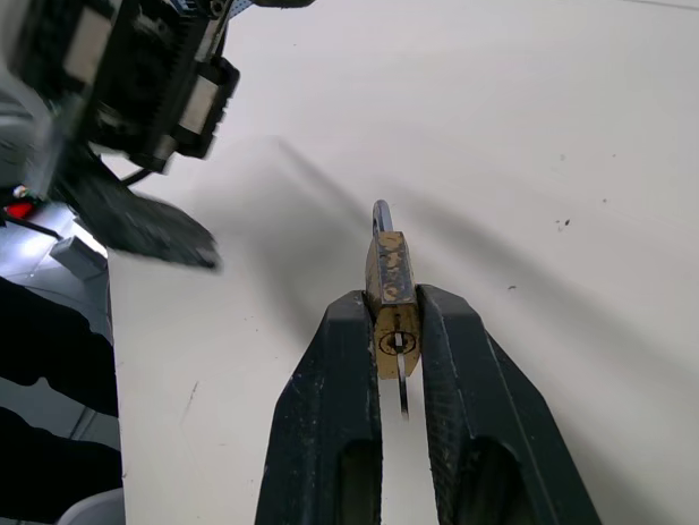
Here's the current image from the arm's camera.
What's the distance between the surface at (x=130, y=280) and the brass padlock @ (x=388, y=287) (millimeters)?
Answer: 265 mm.
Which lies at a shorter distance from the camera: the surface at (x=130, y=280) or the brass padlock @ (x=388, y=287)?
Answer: The brass padlock @ (x=388, y=287).
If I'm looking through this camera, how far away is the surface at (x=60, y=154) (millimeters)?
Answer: 134 mm.
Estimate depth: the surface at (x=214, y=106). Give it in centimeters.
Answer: 15.4 cm.
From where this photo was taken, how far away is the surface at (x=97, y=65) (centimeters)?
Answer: 12.7 cm.
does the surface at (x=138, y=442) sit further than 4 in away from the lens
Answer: Yes.
